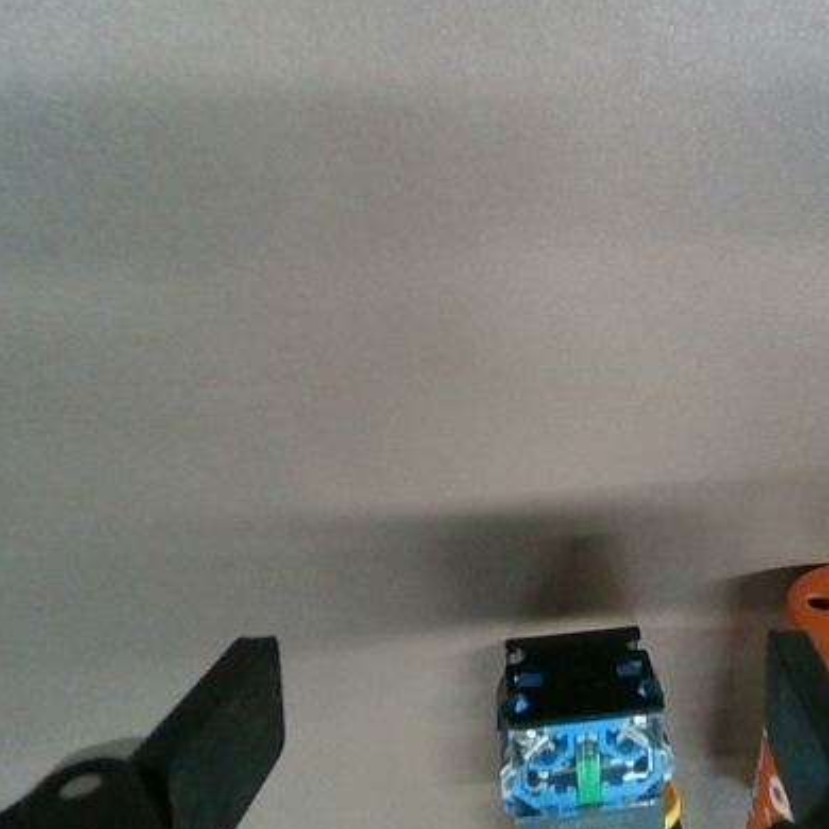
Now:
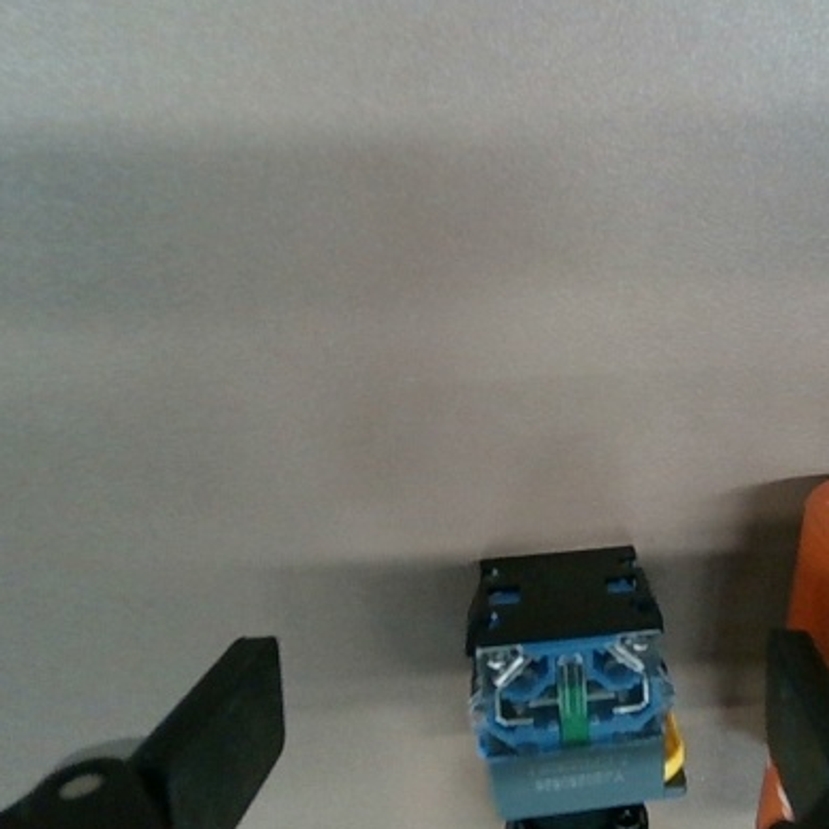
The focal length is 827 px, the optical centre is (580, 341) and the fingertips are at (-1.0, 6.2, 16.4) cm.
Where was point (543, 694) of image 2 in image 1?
[564, 764]
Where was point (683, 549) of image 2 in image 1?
[681, 631]
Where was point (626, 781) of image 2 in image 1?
out of view
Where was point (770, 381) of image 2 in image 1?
[759, 490]
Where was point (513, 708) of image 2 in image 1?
[538, 777]
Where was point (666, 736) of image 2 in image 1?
[666, 795]
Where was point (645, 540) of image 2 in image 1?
[648, 624]
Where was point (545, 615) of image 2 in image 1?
[564, 699]
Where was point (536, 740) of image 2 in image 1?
[557, 803]
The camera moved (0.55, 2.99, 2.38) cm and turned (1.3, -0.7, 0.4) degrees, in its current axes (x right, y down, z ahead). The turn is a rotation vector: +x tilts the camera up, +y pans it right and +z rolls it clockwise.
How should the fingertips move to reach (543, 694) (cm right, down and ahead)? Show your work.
Same point in image 1: (564, 764)
Lens distortion: small
With the camera's turn undone = (564, 764) rotated by (-1.3, 0.7, -0.4) degrees = (577, 788)
Disparity in y = 788 − 694 = 94 px
Pixels from centre = 788 − 341 = 447 px
Depth = (focal length × move down − pixels from centre × move ahead) ÷ disparity = (827 × 2.99 − 447 × 2.38) ÷ 94 = (2472.73 − 1063.86) ÷ 94 = 1408.87 ÷ 94 = 15.0 cm
Right of the camera = (x − centre x) × depth ÷ focal length = (543 − 580) × 15.0 ÷ 827 = -0.7 cm
Down from the camera = (y − centre y) × depth ÷ focal length = (694 − 341) × 15.0 ÷ 827 = 6.4 cm
From the fingertips = (right, down, depth) − fingertips = (-0.7, 6.4, 15.0) − (-1.0, 6.2, 16.4) = (0.3, 0.2, -1.4) cm
Between the fingers? yes
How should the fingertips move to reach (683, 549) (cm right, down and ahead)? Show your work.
Same point in image 1: (681, 631)
Lens distortion: small
With the camera's turn undone = (681, 631) rotated by (-1.3, 0.7, -0.4) degrees = (694, 652)
Disparity in y = 652 − 549 = 103 px
Pixels from centre = 652 − 341 = 311 px
Depth = (focal length × move down − pixels from centre × move ahead) ÷ disparity = (827 × 2.99 − 311 × 2.38) ÷ 103 = (2472.73 − 740.18) ÷ 103 = 1732.55 ÷ 103 = 16.8 cm
Right of the camera = (x − centre x) × depth ÷ focal length = (683 − 580) × 16.8 ÷ 827 = 2.1 cm
Down from the camera = (y − centre y) × depth ÷ focal length = (549 − 341) × 16.8 ÷ 827 = 4.2 cm
From the fingertips = (right, down, depth) − fingertips = (2.1, 4.2, 16.8) − (-1.0, 6.2, 16.4) = (3.1, -2.0, 0.4) cm
Between the fingers? no
